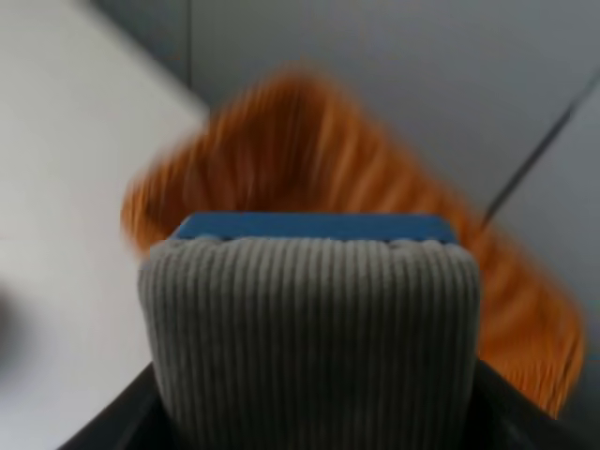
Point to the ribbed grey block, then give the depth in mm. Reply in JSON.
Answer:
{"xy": [309, 327], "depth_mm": 80}

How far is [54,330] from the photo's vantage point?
1.274ft

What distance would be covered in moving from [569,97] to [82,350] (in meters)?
0.39

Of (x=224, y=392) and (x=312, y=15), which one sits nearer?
(x=224, y=392)

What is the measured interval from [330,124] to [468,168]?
157mm

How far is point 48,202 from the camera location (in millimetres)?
432

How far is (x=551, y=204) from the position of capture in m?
0.48

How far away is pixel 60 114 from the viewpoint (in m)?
0.48

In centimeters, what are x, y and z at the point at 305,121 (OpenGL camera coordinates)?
(0.2, 8.6, -46.9)

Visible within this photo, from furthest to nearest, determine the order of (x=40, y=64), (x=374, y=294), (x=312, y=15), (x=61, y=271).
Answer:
(x=312, y=15) > (x=40, y=64) > (x=61, y=271) > (x=374, y=294)

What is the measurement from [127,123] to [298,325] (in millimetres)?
441

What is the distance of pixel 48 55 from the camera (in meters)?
0.50

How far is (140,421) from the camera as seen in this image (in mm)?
82

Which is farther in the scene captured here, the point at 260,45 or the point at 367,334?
the point at 260,45

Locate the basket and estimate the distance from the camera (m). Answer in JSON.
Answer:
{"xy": [309, 142], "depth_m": 0.475}

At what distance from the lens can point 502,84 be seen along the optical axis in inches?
18.54

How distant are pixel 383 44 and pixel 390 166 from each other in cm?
15.5

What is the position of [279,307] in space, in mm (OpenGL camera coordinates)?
(-3, -11, -79)

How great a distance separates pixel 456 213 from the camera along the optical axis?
1.385ft
